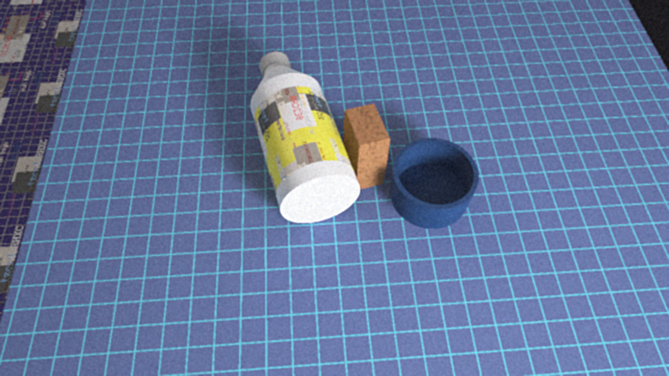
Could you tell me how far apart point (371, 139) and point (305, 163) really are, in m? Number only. 0.06
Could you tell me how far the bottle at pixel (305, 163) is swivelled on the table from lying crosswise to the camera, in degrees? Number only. 73
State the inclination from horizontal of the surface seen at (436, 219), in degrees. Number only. 88
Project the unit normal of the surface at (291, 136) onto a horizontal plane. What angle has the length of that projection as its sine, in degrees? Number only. 19
